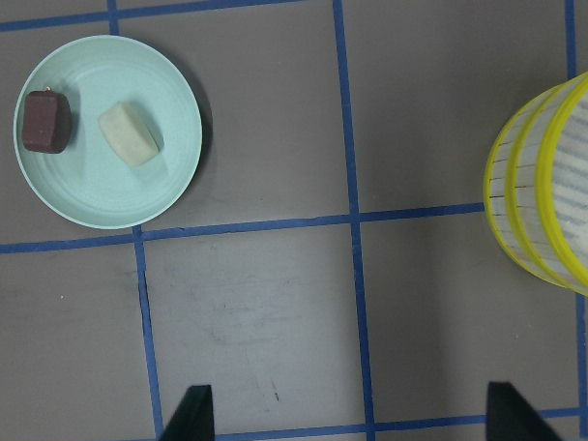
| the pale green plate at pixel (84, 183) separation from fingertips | 0.437 m |
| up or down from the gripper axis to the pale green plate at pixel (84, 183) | up |
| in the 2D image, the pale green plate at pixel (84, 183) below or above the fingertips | above |
